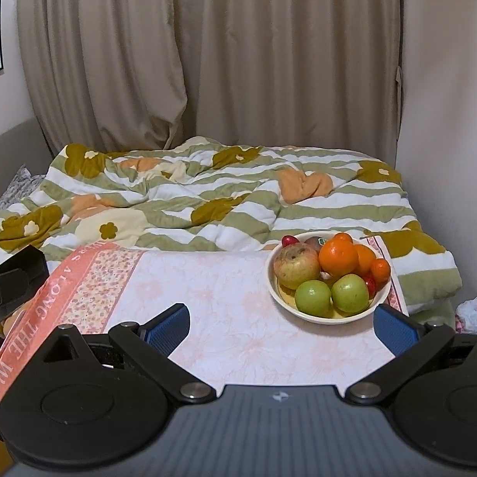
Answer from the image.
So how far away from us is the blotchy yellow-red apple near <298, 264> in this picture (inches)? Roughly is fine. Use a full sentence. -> The z-distance from the camera to the blotchy yellow-red apple near <298, 264> is 16 inches.
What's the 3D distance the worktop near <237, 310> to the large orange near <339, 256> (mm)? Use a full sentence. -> The straight-line distance between the worktop near <237, 310> and the large orange near <339, 256> is 171 millimetres.
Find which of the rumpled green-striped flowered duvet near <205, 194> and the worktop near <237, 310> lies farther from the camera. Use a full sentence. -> Seen from the camera, of the rumpled green-striped flowered duvet near <205, 194> and the worktop near <237, 310> the further one is the rumpled green-striped flowered duvet.
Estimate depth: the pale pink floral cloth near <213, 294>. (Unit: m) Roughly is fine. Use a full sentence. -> The pale pink floral cloth near <213, 294> lies at roughly 0.45 metres from the camera.
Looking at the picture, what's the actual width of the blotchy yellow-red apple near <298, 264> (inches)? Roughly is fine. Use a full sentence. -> A grasp on the blotchy yellow-red apple near <298, 264> requires a jaw opening of about 3 inches.
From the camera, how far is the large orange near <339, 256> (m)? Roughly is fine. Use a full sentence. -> The camera is separated from the large orange near <339, 256> by 0.41 metres.
